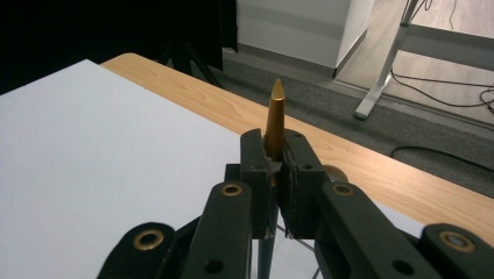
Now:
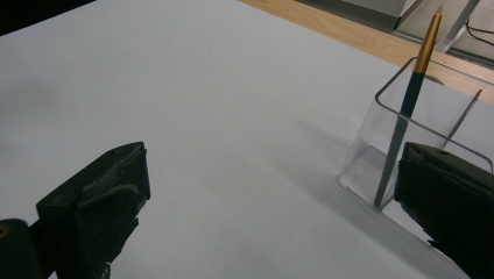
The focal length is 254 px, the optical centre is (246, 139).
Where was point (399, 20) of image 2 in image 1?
[335, 71]
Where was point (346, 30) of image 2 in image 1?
[259, 118]
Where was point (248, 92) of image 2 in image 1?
[143, 212]
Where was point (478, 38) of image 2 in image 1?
[403, 84]
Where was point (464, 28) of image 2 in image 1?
[390, 75]
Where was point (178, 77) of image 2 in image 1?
[70, 196]
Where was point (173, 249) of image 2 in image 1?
out of view
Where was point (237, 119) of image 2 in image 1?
hidden
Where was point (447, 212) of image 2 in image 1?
on the gripper
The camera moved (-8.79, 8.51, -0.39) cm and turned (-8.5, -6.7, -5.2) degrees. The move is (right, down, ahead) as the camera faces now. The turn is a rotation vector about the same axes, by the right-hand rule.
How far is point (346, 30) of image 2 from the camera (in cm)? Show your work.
Match in image 1: (259, 118)
Lens distortion: small
Corrected for the turn = (259, 118) rotated by (8.5, 6.7, 5.2) degrees = (293, 81)
Disparity in x = 293 - 346 = -53 px
Pixels from centre = 293 - 246 = 47 px
Depth = (focal length * move right - pixels from centre * move ahead) / disparity = (254 * (-8.79) - 47 * (-0.39)) / (-53) = (-2232.66 - (-18.33)) / (-53) = -2214.33 / (-53) = 41.8 cm
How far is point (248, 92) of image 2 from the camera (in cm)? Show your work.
Match in image 1: (143, 212)
Lens distortion: small
Corrected for the turn = (143, 212) rotated by (8.5, 6.7, 5.2) degrees = (174, 163)
Disparity in x = 174 - 248 = -74 px
Pixels from centre = 174 - 246 = -72 px
Depth = (focal length * move right - pixels from centre * move ahead) / disparity = (254 * (-8.79) - (-72) * (-0.39)) / (-74) = (-2232.66 - 28.08) / (-74) = -2260.74 / (-74) = 30.6 cm
